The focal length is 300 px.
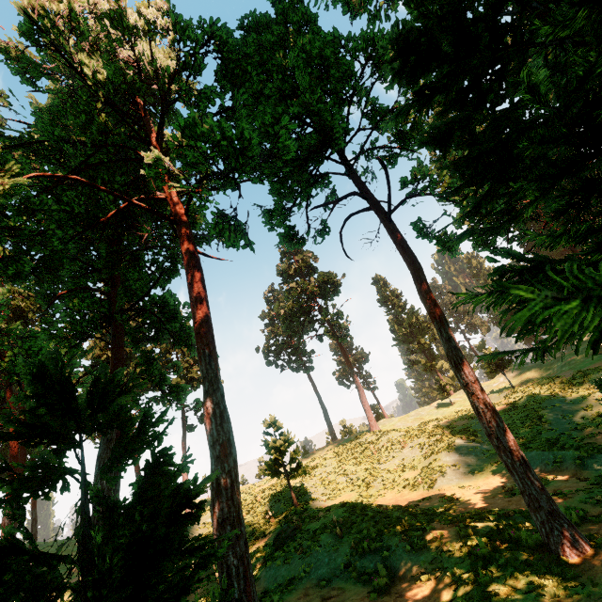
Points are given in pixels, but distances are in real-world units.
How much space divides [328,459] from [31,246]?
28.2m

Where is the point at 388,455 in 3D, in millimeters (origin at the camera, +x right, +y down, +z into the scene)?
(7273, 12795, 24891)

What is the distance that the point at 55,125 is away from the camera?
1030 cm

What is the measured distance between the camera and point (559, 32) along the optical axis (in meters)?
2.61

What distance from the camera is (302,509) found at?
64.8 feet

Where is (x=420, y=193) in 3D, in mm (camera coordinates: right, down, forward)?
(4106, -3687, 10305)

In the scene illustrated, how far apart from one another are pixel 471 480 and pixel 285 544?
10703mm

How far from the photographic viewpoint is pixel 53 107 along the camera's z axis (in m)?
10.8

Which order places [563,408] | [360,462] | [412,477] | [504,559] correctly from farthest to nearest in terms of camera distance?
[360,462]
[563,408]
[412,477]
[504,559]

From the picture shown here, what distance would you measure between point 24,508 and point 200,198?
8361 millimetres

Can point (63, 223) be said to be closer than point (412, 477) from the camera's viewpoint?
Yes

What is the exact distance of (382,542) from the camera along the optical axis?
36.4 feet

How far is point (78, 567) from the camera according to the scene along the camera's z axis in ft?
8.43

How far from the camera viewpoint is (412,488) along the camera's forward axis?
59.0 feet

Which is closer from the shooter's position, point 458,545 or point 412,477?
point 458,545

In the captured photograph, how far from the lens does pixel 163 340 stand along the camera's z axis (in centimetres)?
2030

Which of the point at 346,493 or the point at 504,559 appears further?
the point at 346,493

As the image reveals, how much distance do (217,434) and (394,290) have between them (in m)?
51.0

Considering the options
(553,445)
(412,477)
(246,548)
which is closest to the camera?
(246,548)

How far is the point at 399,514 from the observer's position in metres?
13.8

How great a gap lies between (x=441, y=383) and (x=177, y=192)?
38.6 meters

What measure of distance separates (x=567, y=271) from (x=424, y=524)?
43.5ft

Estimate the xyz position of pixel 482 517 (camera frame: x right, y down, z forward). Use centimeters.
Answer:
(629, 753, 1045)
